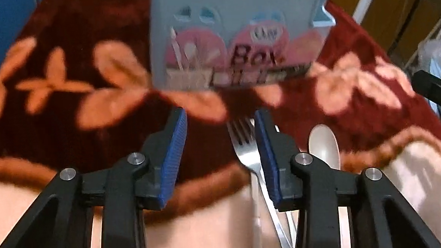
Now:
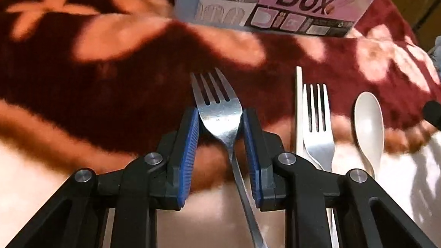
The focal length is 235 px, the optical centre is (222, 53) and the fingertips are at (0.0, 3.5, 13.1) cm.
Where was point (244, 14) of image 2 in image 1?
[205, 78]
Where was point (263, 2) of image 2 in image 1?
[218, 66]
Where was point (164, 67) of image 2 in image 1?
[145, 129]
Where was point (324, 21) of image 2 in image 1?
[279, 70]
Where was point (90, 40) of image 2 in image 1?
[89, 113]
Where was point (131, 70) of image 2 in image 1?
[121, 134]
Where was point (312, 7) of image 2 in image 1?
[263, 62]
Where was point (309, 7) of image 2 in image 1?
[260, 62]
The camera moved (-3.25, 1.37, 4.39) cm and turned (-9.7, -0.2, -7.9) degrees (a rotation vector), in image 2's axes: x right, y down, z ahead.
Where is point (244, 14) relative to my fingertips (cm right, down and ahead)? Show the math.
Same point in image 1: (205, 78)
Lens distortion: small
With the camera's turn undone = (205, 78) rotated by (9.7, 0.2, 7.9) degrees = (205, 36)
Shift in x = 205 - 244 = -39 px
Pixels from centre = 205 - 222 = -17 px
Depth = (focal length · move right - pixels from centre · move ahead) / shift = (235 · (-3.25) - (-17) · 4.39) / (-39) = (-763.75 - (-74.63)) / (-39) = -689.12 / (-39) = 17.7 cm
Right of the camera = (x - centre x) · depth / focal length = (244 - 222) · 17.7 / 235 = 1.7 cm
Down from the camera = (y - centre y) · depth / focal length = (14 - 53) · 17.7 / 235 = -2.9 cm
From the fingertips = (right, down, depth) - fingertips = (1.7, -2.9, 17.7) - (0.0, 3.5, 13.1) = (1.7, -6.4, 4.6) cm
Between the fingers? no
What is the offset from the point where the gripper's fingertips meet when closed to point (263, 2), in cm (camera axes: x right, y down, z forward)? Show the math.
Same point in image 1: (218, 66)
Lens distortion: small
With the camera's turn undone = (218, 66) rotated by (9.7, 0.2, 7.9) degrees = (220, 26)
Shift in x = 220 - 263 = -43 px
Pixels from centre = 220 - 222 = -2 px
Depth = (focal length · move right - pixels from centre · move ahead) / shift = (235 · (-3.25) - (-2) · 4.39) / (-43) = (-763.75 - (-8.78)) / (-43) = -754.97 / (-43) = 17.6 cm
Right of the camera ≈ 3.2 cm
Down from the camera ≈ -3.9 cm
From the fingertips = (right, down, depth) - fingertips = (3.2, -3.9, 17.6) - (0.0, 3.5, 13.1) = (3.2, -7.4, 4.5) cm
Between the fingers? no
